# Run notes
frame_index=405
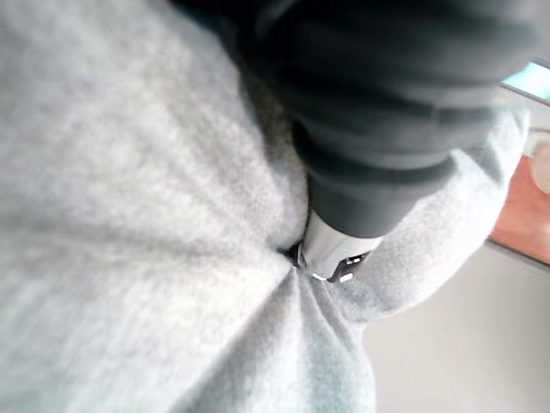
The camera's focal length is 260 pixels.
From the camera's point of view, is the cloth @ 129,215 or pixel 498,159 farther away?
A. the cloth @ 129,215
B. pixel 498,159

B

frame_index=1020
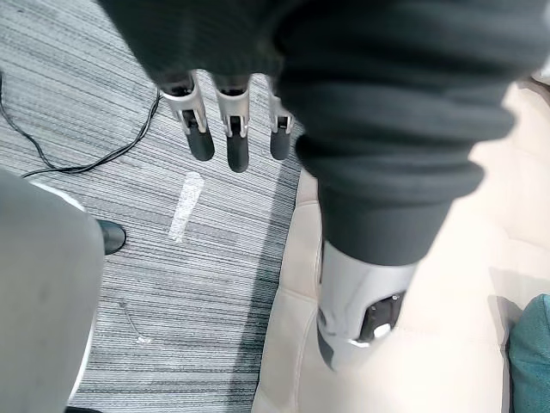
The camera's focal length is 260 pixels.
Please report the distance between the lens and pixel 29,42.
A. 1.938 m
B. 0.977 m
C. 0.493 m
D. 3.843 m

C

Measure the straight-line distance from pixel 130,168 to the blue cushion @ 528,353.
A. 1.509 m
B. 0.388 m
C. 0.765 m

C

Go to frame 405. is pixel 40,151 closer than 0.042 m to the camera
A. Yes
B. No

B

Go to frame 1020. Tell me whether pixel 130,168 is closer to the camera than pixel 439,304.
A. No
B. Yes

A

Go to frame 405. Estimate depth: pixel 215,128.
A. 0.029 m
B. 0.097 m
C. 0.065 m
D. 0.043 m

C

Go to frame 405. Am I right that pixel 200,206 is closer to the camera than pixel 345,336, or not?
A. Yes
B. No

A

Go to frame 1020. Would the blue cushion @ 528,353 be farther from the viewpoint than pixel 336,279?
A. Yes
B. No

A

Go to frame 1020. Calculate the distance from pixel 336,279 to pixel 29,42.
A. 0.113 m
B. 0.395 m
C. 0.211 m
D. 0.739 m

D

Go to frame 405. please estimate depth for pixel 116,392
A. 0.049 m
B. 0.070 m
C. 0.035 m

A

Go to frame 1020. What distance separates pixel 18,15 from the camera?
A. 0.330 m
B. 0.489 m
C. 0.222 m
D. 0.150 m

B

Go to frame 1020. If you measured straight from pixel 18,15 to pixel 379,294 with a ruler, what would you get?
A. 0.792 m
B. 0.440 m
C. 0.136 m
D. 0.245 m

A

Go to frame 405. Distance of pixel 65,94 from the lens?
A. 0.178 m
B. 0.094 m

B

